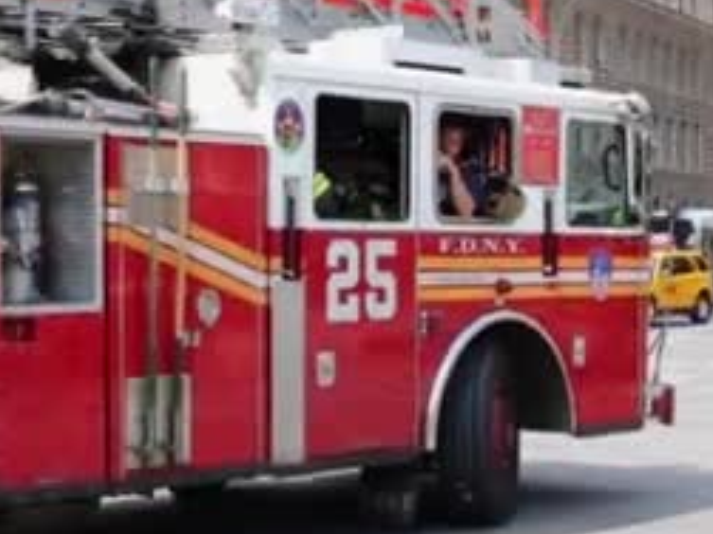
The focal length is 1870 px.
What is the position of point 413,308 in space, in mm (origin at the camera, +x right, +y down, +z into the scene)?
(312, 226, 10280)

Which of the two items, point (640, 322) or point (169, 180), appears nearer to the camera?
point (169, 180)

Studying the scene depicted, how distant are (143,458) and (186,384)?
0.44 metres

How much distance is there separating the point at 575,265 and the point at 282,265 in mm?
2617

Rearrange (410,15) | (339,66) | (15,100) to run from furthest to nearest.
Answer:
(410,15) > (339,66) > (15,100)

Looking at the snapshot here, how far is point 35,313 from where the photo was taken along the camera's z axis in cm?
827

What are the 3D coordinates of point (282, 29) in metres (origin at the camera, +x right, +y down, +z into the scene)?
(-0.41, -1.32, 10.37)

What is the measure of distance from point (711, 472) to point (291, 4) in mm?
5403

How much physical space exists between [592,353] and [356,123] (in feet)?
8.42

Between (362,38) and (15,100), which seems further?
(362,38)

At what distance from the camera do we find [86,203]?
8.51 metres

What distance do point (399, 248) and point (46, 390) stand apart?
2578 mm

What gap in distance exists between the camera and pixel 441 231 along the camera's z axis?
34.4ft

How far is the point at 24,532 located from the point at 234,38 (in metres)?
3.21

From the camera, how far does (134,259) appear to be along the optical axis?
8.71m

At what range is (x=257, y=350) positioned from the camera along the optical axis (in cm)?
934

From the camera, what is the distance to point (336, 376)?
9.83 meters

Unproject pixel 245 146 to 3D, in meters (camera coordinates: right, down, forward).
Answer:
(-0.55, -0.60, 9.35)

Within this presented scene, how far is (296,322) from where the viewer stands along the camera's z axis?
9547 mm

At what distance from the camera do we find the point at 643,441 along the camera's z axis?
1632 cm

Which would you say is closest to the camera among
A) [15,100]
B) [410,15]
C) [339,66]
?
[15,100]

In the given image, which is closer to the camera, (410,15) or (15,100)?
(15,100)

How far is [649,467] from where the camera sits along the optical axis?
569 inches
